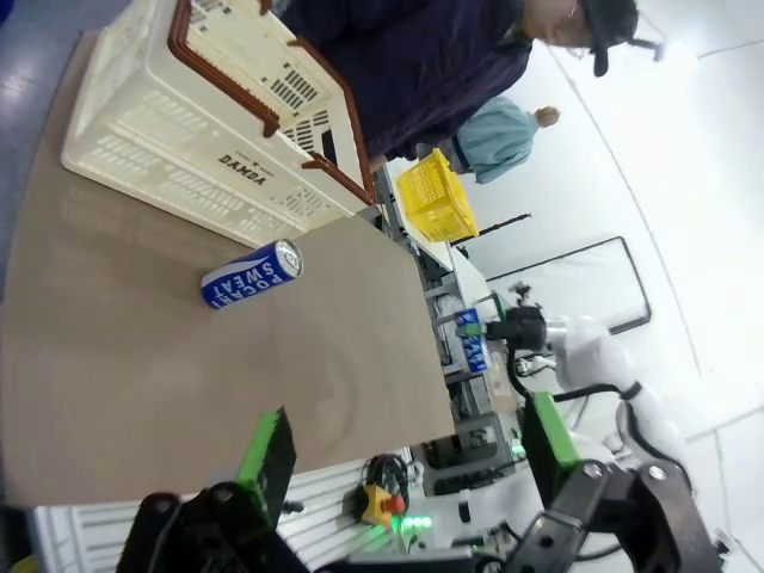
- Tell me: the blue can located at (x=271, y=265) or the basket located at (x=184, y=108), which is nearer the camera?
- The basket
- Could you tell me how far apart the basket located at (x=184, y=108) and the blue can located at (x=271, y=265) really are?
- 21 centimeters
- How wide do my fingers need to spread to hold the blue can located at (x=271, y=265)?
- 5 centimeters
